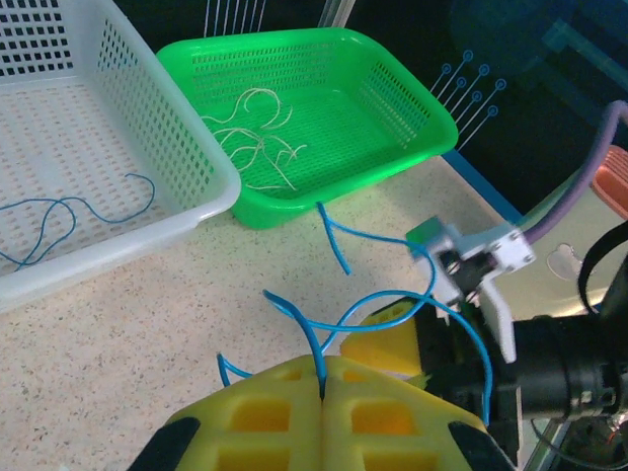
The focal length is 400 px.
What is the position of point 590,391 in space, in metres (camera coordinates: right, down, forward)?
(0.148, 0.084, 0.208)

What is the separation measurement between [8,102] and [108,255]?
30.2 centimetres

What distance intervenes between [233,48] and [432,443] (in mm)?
536

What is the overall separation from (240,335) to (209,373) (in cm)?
4.7

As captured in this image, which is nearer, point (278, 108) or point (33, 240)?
point (33, 240)

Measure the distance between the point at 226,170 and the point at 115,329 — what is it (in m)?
0.179

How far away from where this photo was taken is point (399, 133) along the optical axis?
0.638m

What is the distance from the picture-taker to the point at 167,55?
1.471 ft

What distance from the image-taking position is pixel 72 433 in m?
0.311

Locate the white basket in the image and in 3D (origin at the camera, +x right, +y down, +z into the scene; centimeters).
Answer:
(197, 163), at (-11.8, -7.3, 39.8)

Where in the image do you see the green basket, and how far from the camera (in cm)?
(398, 82), 61.2 cm

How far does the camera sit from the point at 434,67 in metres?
0.694

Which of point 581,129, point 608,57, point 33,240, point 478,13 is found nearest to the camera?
point 33,240

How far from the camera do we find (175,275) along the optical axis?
41.0 centimetres

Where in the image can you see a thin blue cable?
(392, 294)

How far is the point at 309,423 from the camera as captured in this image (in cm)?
6.3

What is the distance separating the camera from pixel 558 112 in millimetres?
583

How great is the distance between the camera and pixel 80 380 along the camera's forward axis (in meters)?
0.332

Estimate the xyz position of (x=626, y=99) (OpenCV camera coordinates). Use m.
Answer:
(0.421, -0.183, 0.521)
